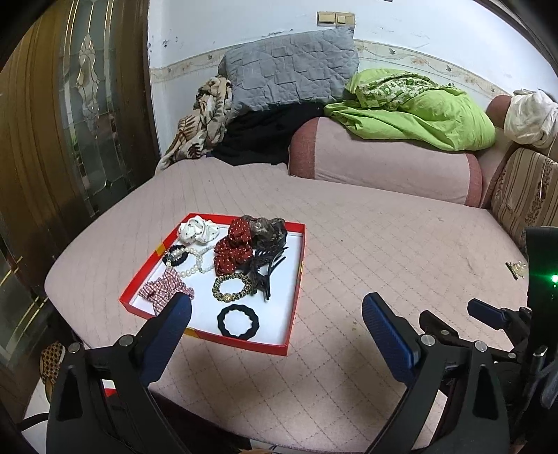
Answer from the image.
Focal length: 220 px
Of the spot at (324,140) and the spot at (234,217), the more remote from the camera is the spot at (324,140).
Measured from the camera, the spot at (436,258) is 14.8 inches away.
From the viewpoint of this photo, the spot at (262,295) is 12.3 inches away.
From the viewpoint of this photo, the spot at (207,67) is 33.5 inches away.
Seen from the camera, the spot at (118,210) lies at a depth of 22.5 inches.
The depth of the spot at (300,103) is 29.4 inches.
